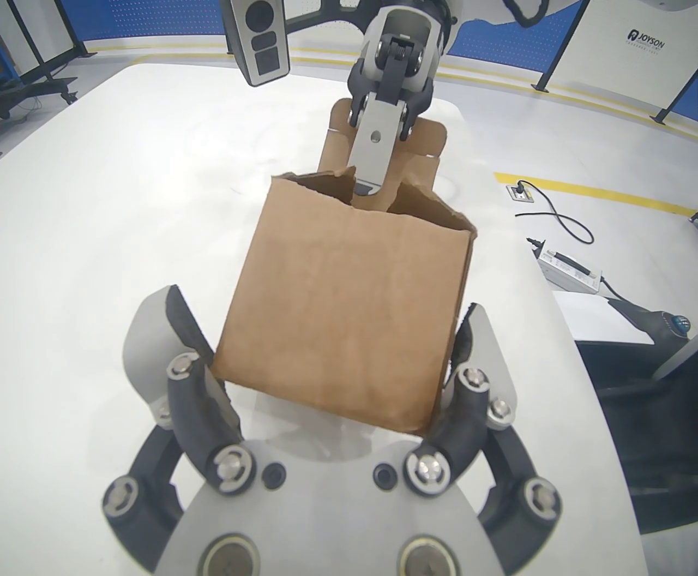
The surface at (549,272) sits 38.7 inches from the camera.
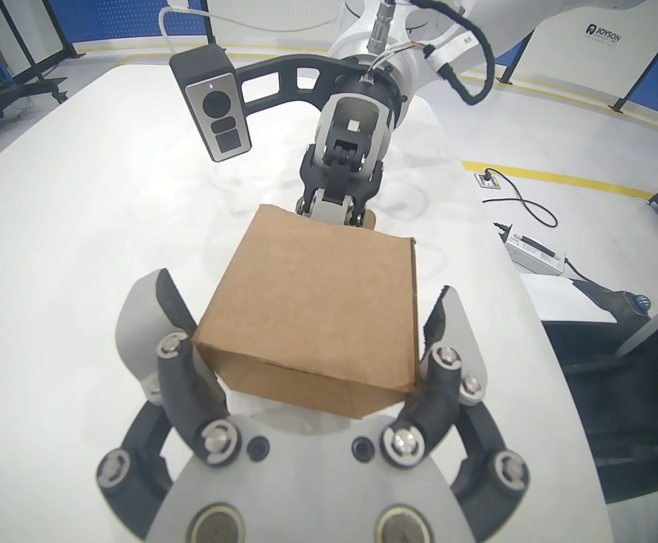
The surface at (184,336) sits 3.3 inches from the camera.
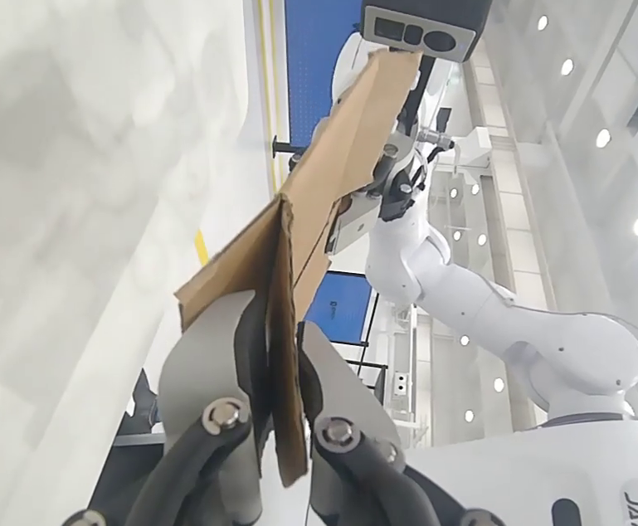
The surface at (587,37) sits 205.3 inches from the camera.
